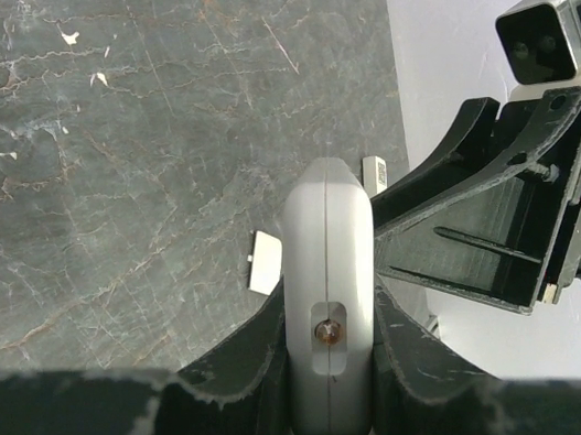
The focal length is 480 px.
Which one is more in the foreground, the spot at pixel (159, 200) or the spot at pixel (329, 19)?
spot at pixel (159, 200)
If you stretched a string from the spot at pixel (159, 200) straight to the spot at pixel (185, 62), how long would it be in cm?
10.5
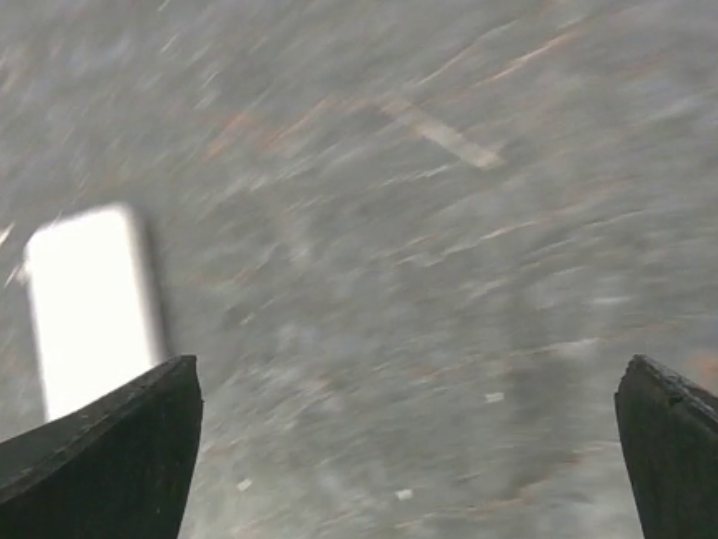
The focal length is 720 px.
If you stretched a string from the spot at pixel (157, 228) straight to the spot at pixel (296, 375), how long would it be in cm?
10.6
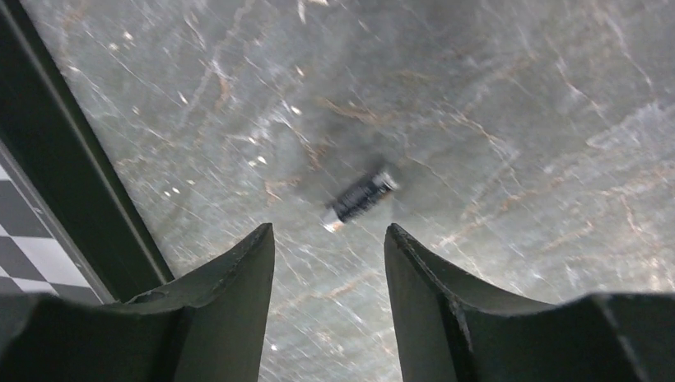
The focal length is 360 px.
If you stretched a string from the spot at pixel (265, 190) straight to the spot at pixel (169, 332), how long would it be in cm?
12.0
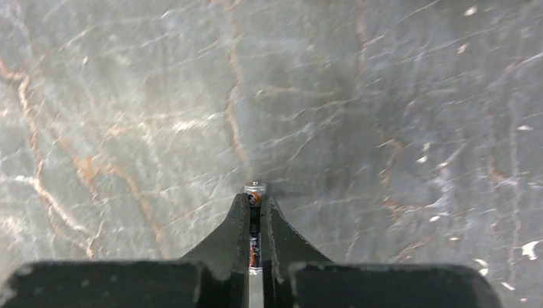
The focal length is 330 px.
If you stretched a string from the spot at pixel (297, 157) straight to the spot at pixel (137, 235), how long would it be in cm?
8.8
